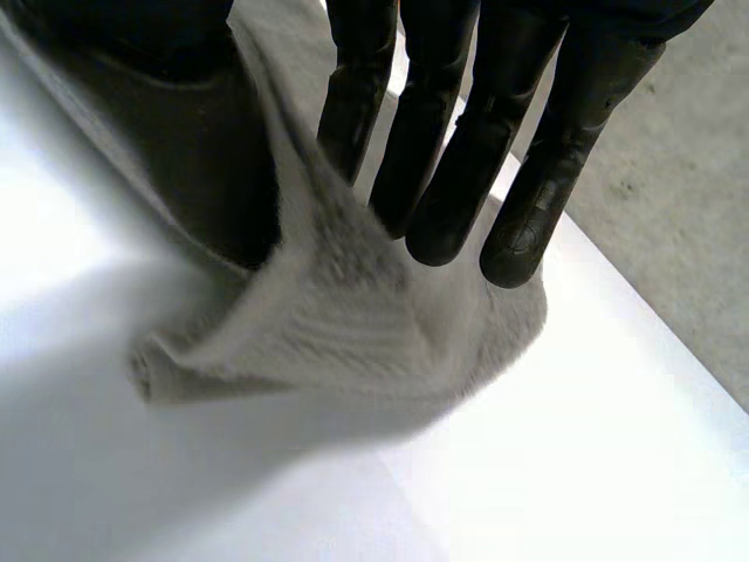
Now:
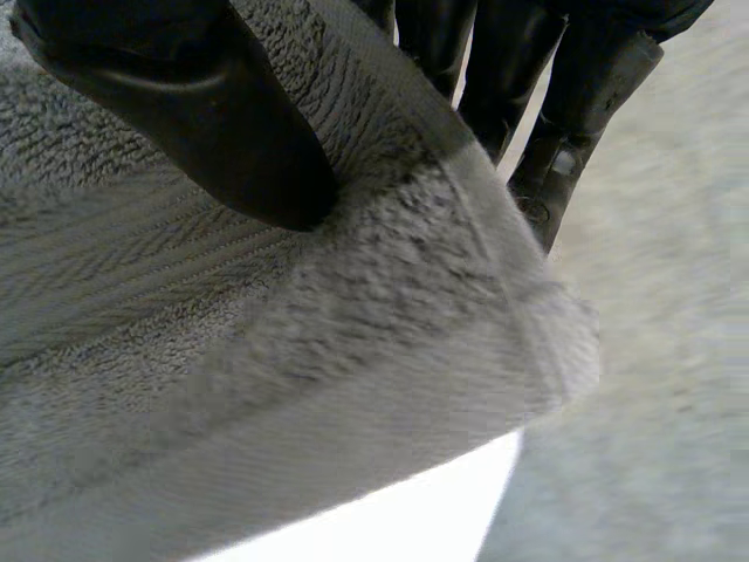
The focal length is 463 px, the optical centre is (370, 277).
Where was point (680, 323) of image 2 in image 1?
out of view
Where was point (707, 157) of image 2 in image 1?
out of view
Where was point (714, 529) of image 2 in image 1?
out of view
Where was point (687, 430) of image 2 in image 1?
out of view
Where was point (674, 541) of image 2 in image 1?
out of view
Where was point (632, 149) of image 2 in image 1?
out of view
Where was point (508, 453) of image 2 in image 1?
out of view
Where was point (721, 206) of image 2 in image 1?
out of view
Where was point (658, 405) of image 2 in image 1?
out of view
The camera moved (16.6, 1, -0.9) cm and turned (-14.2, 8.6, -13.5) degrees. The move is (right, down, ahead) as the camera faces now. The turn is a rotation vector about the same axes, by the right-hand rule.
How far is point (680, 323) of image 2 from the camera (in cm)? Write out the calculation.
Match in image 1: out of view, so can't triangulate
Depth ~ 52.9 cm
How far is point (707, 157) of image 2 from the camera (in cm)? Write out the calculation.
Match in image 1: out of view, so can't triangulate
Depth ~ 47.5 cm
